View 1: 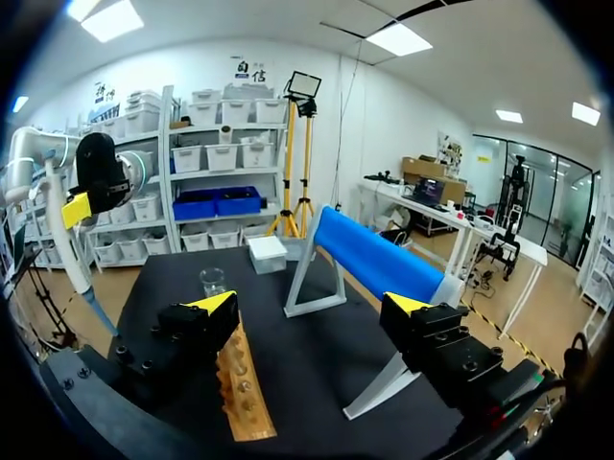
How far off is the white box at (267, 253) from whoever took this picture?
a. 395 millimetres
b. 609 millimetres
b.
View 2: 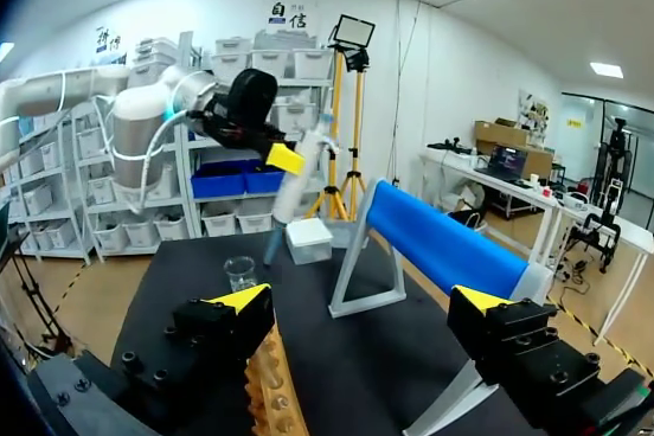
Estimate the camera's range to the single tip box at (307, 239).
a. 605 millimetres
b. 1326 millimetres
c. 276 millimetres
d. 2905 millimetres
a.
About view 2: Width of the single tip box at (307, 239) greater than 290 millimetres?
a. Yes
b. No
b.
